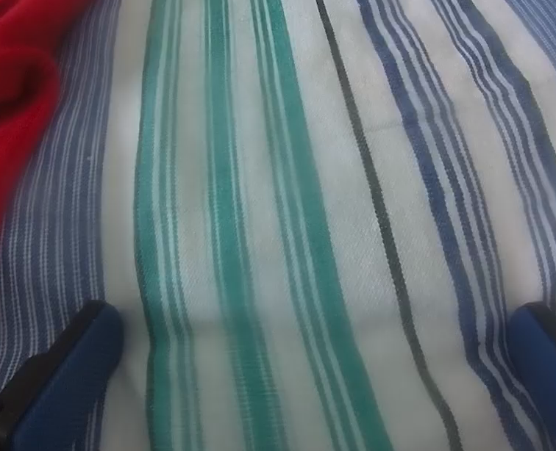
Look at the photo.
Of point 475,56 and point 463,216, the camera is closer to point 463,216.
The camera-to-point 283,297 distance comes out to 10 cm.
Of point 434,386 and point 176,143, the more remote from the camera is point 176,143.
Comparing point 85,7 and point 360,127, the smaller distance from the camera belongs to point 360,127.
